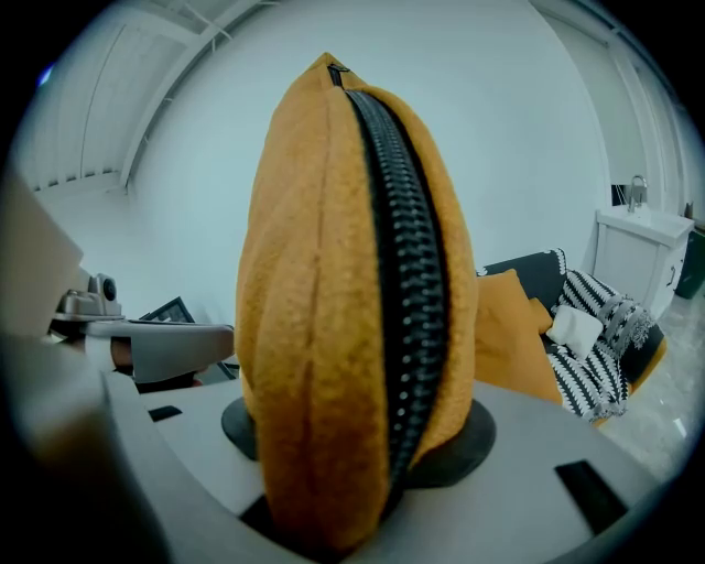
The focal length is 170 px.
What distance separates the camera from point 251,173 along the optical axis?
2.221 ft

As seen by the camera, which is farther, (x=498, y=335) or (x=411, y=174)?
(x=498, y=335)

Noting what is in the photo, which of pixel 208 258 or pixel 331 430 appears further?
pixel 208 258

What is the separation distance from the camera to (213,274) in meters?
1.014

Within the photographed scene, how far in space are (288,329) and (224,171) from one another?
1.156m

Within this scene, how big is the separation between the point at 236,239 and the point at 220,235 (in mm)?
147

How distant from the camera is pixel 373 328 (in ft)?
0.153

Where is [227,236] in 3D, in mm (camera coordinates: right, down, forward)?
(-777, -280, 853)

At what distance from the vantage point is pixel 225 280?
100.3cm

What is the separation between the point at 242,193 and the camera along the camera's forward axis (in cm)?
72.8

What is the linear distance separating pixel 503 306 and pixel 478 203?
422 millimetres

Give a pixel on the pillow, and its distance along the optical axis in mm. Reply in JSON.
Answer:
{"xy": [353, 296], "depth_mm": 47}

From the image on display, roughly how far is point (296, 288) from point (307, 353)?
0.067 ft

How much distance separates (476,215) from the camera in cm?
57.7

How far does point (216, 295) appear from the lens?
109.8 cm

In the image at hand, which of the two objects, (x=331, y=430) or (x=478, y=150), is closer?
(x=331, y=430)

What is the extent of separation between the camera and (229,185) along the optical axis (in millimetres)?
721

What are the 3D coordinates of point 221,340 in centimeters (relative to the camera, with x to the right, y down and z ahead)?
(-10.3, 4.5, 10.5)
